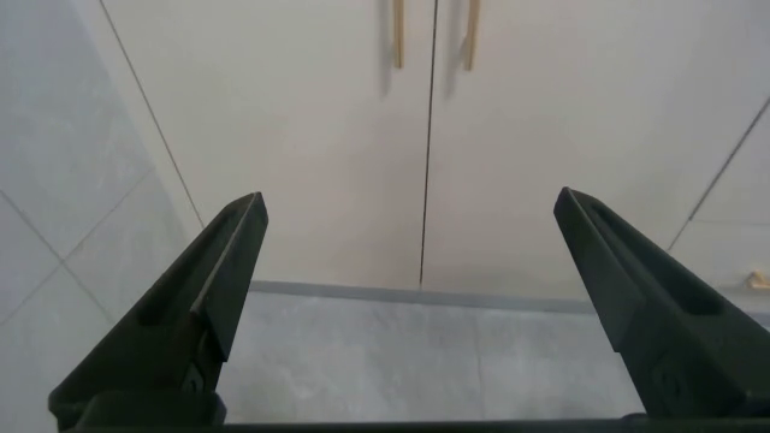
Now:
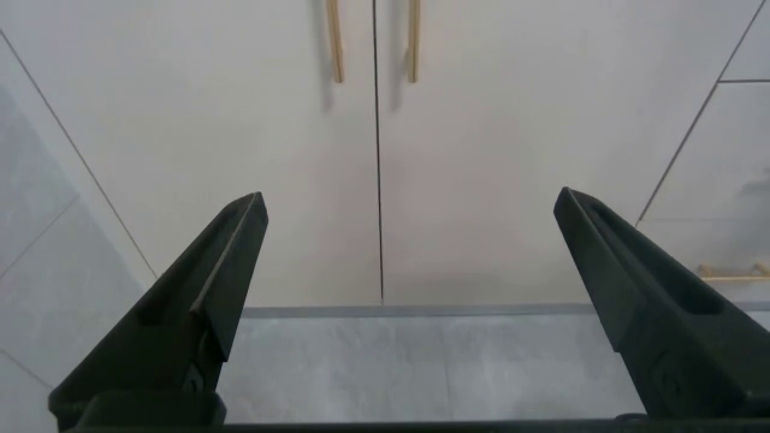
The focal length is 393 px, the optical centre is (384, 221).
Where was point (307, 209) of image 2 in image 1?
[357, 190]
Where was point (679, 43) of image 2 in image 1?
[739, 38]
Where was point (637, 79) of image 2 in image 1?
[691, 74]
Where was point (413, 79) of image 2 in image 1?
[468, 68]
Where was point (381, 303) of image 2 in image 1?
[420, 288]
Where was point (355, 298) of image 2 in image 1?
[394, 281]
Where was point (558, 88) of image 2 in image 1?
[610, 80]
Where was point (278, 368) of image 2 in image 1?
[316, 343]
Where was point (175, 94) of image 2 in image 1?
[247, 75]
